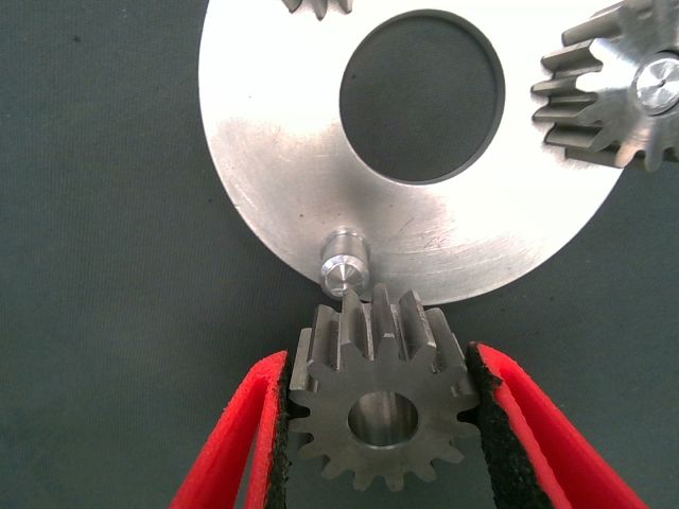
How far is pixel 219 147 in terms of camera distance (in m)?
0.13

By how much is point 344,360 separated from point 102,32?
0.13 metres

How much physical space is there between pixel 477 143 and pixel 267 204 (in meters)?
0.07

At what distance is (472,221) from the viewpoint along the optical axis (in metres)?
0.14

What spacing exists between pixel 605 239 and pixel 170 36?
0.16 metres

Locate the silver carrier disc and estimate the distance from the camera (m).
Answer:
(288, 139), 0.130 m

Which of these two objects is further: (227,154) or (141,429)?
(141,429)

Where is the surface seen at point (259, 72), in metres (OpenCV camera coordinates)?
(-0.025, -0.058, 0.124)

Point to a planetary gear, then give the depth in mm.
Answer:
(382, 407), 96 mm

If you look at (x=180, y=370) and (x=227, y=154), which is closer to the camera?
(x=227, y=154)

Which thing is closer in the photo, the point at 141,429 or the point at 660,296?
the point at 660,296

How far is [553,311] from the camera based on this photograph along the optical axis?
155 mm

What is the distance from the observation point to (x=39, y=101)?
13.3 cm

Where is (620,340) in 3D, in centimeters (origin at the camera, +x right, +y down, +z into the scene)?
(11.0, 3.1, 16.0)

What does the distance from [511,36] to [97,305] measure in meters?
0.17

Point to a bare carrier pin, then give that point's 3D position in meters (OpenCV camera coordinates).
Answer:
(345, 262), at (0.001, 0.000, 0.123)

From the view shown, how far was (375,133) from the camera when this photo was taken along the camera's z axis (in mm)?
134

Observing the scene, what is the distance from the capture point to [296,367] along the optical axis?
88 millimetres

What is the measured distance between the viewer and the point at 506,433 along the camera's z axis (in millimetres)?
73

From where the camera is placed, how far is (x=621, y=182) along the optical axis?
138 mm
